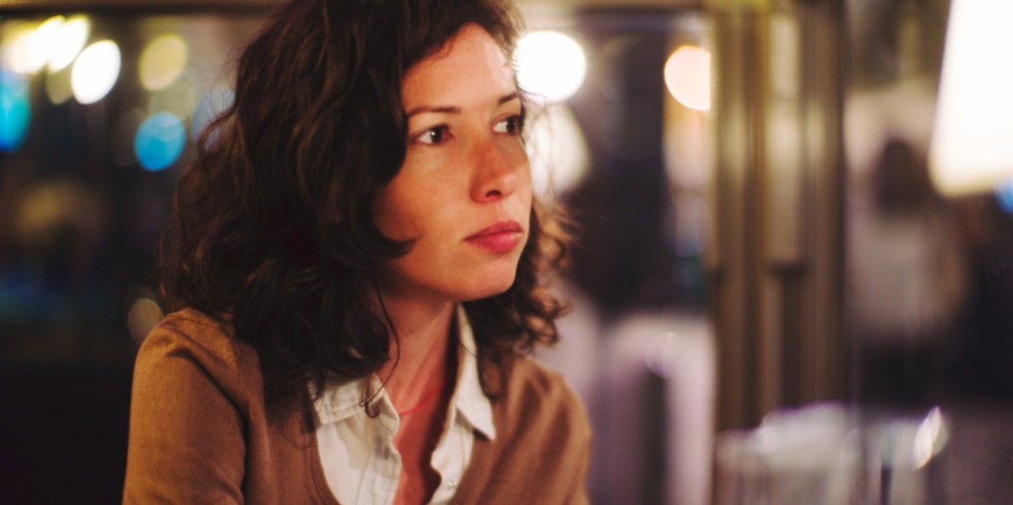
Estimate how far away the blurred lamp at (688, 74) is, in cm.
293.4
